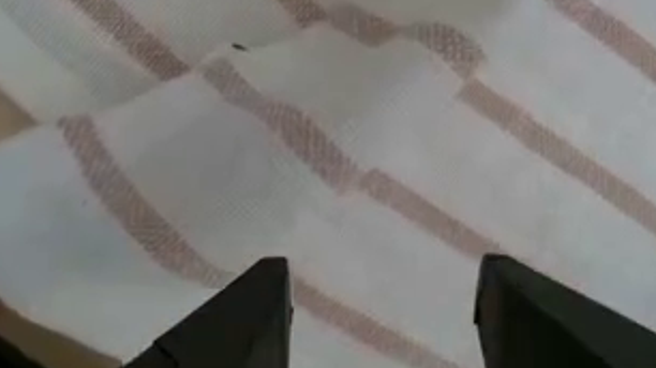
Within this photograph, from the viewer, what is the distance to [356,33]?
0.565ft

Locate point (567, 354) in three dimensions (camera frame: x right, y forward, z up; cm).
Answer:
(2.5, 7.5, -1.8)

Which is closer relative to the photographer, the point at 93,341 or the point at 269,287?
the point at 269,287

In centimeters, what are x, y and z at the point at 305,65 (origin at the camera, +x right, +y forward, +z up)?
(-0.6, 17.1, 3.0)

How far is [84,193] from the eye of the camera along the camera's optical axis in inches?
6.57

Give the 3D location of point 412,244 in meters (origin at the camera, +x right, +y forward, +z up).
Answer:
(0.022, 0.186, -0.016)

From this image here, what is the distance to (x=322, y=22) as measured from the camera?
0.558 ft

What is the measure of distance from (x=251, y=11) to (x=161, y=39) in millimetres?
23

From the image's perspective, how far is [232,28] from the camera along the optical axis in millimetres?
166

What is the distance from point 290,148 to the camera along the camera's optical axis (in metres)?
0.17

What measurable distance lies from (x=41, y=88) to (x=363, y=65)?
7.8 centimetres

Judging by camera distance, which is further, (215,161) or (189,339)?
(215,161)

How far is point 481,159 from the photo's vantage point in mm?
185

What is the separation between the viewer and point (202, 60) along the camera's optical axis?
0.17 m

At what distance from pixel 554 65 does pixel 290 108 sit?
7.1 cm

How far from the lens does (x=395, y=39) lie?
17.4 cm

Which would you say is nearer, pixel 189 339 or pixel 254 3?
pixel 189 339

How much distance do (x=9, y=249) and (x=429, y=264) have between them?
107mm

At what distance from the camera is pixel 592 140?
7.48 inches

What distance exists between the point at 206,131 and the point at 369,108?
1.63 inches

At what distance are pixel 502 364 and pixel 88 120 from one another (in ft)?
0.37
